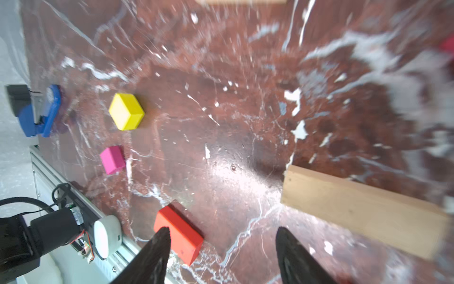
Between the yellow cube at x=126, y=113 and the red block at x=186, y=241, which object is the closer one to the gripper's fingertips?
(A) the yellow cube
(B) the red block
(B) the red block

the spot where the magenta cube at x=112, y=159 is: what camera-relative move (left/right, up/down, forward/back) gets the yellow cube at x=126, y=113 there?
(A) 4.4 cm to the left; 5.2 cm up; 4.1 cm forward
(B) 4.4 cm to the right; 5.2 cm down; 4.1 cm forward
(C) 4.4 cm to the right; 5.2 cm up; 4.1 cm forward
(D) 4.4 cm to the left; 5.2 cm down; 4.1 cm forward
(D) 4.4 cm to the left; 5.2 cm down; 4.1 cm forward

